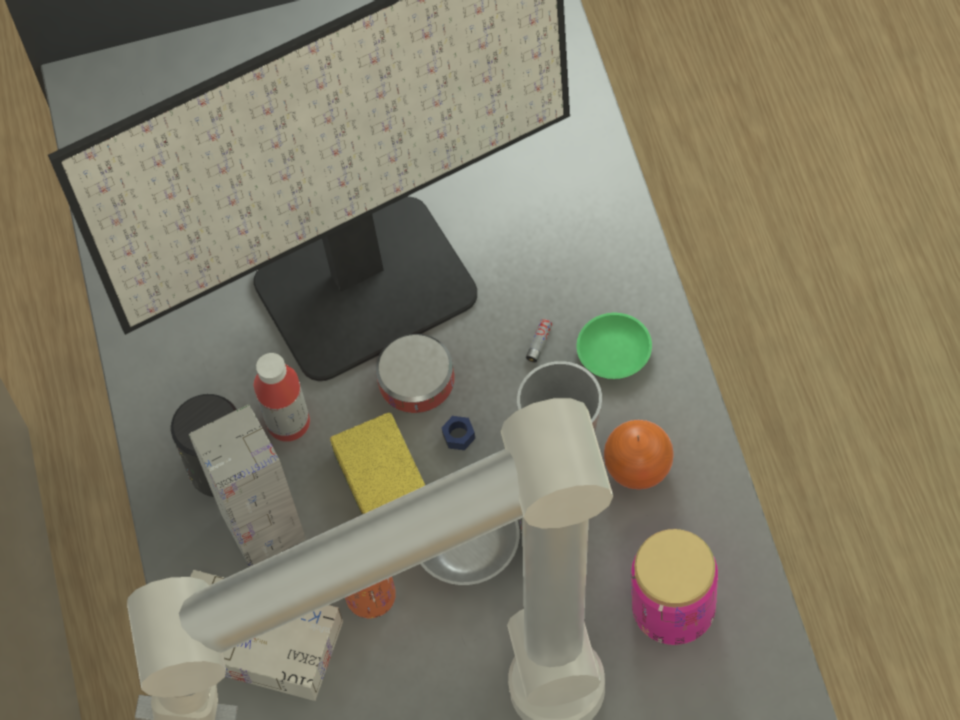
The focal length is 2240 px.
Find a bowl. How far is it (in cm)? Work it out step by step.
Location: (614, 345)
Edges: (577, 346), (651, 346)
Apparent size = 651 − 577 = 74 px
Actual size ≈ 8.2 cm
Distance from the camera = focal length × actual size ÷ apparent size = 2240 × 8.2 ÷ 74 = 248.2 cm
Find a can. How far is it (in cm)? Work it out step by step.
Location: (415, 373)
Edges: (415, 334), (415, 412)
Apparent size = 412 − 334 = 78 px
Actual size ≈ 8.8 cm
Distance from the camera = focal length × actual size ÷ apparent size = 2240 × 8.8 ÷ 78 = 252.7 cm
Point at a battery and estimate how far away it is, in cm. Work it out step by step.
Location: (539, 340)
Edges: (530, 361), (547, 320)
Apparent size = √((547 − 530)² + (361 − 320)²) = 44 px
Actual size ≈ 5.2 cm
Distance from the camera = focal length × actual size ÷ apparent size = 2240 × 5.2 ÷ 44 = 264.7 cm
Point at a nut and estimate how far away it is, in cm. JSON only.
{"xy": [456, 424], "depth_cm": 244.0}
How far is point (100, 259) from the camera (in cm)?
223.3
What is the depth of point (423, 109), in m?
2.30
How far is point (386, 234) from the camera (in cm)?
256.2
